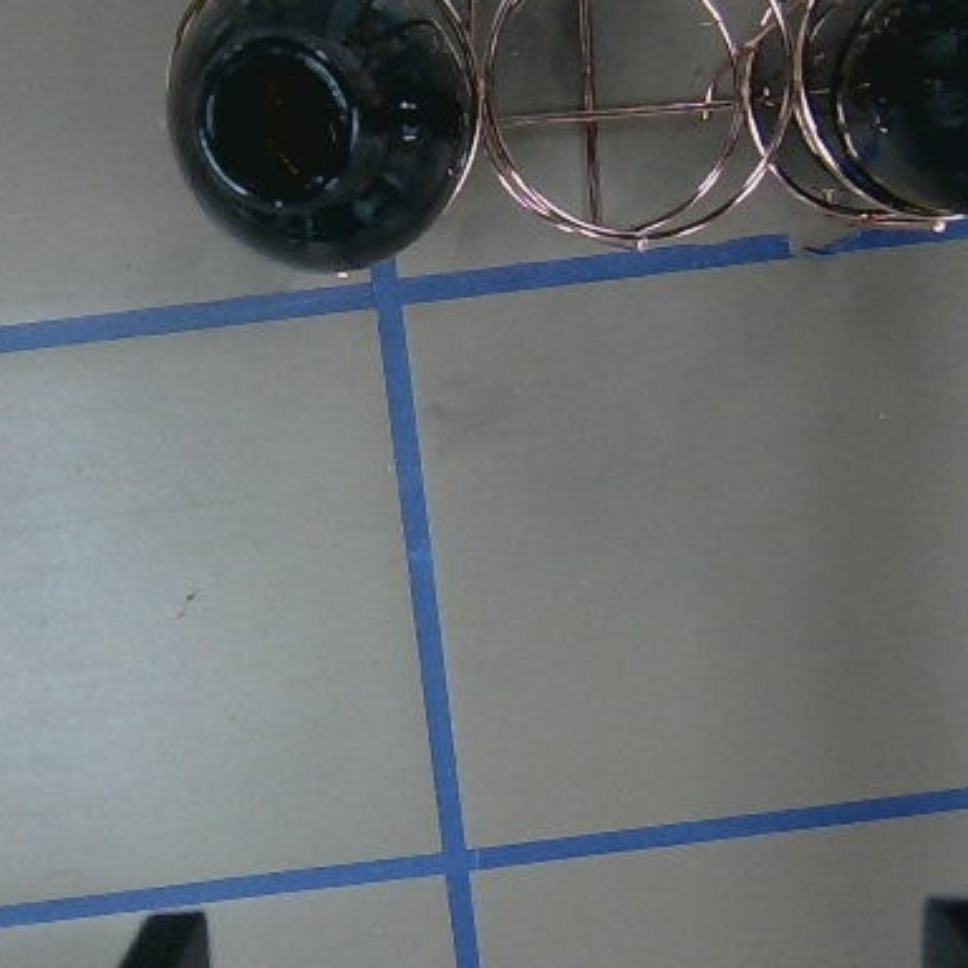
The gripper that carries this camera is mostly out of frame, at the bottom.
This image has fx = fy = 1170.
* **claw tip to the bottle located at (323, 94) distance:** 12.9 cm
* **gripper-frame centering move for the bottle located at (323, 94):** 3.5 cm to the left / 12.0 cm up
